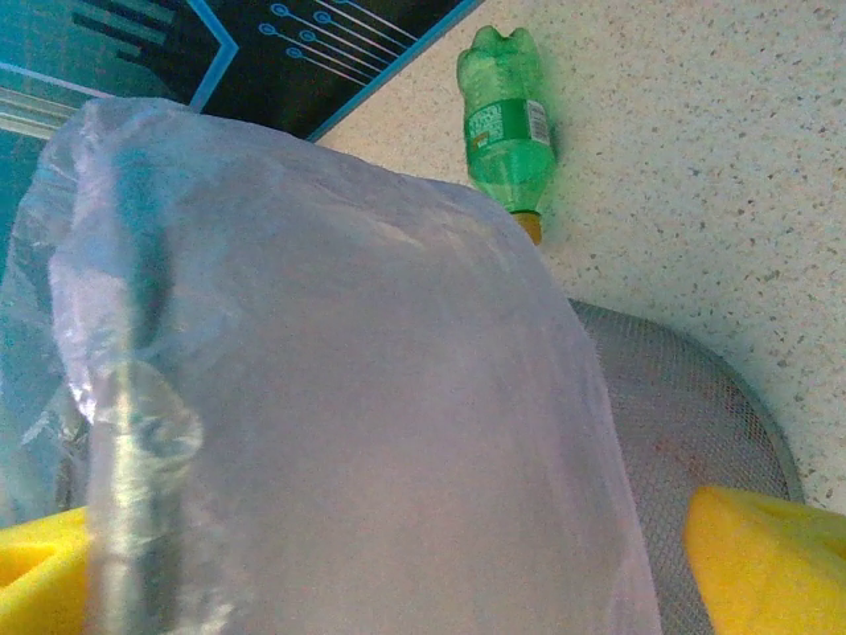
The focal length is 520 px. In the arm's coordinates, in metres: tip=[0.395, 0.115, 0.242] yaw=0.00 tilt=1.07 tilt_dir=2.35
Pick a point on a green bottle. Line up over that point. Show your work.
Green bottle: pixel (509, 132)
Going straight down, the gripper lands at: (839, 461)
Error right in the picture ~ -0.135 m
Error up in the picture ~ 0.211 m
Picture right, in the arm's axes = (cos(yaw), sin(yaw)) = (cos(0.00), sin(0.00)) = (1.000, 0.000)
Picture up, in the arm's axes = (-sin(yaw), cos(yaw)) = (0.000, 1.000)
Move = error right * picture right + error up * picture up = -0.135 * (1.000, 0.000) + 0.211 * (0.000, 1.000) = (-0.135, 0.211) m
New position = tip + move = (0.395, 0.115) + (-0.135, 0.211) = (0.260, 0.326) m
Distance to move = sqrt((-0.135)**2 + 0.211**2) = 0.250 m
Lined up before the move (within 0.02 m)? 0.250 >= 0.02, so no
